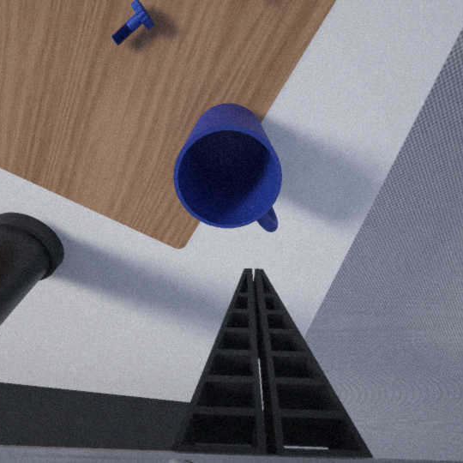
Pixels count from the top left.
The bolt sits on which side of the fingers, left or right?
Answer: left
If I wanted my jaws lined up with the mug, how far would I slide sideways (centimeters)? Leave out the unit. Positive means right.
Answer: -1.2
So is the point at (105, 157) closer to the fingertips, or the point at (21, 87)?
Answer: point at (105, 157)
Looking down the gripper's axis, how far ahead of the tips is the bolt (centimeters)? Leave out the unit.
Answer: 18.1
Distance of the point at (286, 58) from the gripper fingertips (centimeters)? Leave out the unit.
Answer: 21.2
